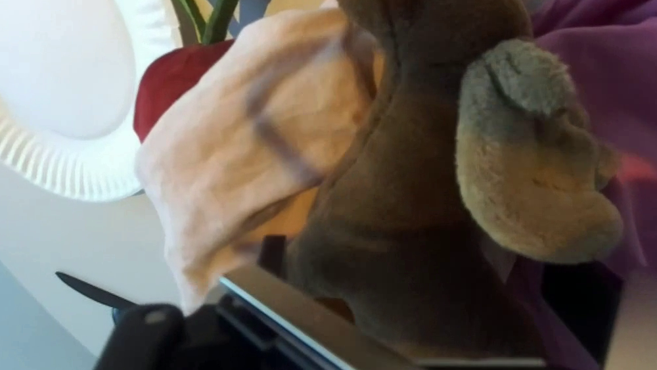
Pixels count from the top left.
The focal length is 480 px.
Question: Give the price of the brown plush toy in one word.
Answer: Unknown

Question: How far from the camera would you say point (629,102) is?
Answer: 15.5 centimetres

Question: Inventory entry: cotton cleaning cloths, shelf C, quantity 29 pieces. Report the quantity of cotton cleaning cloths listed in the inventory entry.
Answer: The entry lists 29 pieces of cotton cleaning cloths.

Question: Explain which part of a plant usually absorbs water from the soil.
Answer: A plant's roots usually absorb water from the soil.

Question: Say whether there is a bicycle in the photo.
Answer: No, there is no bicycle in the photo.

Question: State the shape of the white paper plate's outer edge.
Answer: The plate's outer edge is curved and looks round.

